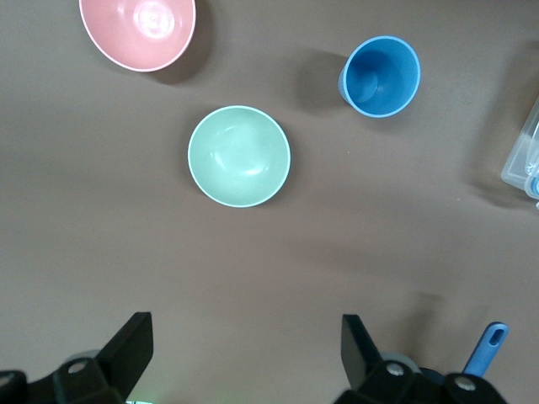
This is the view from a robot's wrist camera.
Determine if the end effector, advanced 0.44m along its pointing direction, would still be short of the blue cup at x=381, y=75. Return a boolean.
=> False
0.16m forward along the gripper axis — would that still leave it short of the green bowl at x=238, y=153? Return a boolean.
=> True
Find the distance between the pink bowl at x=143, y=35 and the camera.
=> About 0.424m
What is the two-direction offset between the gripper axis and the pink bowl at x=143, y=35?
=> Left by 0.154m, up by 0.248m
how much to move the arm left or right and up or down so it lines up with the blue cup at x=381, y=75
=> Right by 0.160m, up by 0.198m
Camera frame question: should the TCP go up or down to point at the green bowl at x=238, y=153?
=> Up
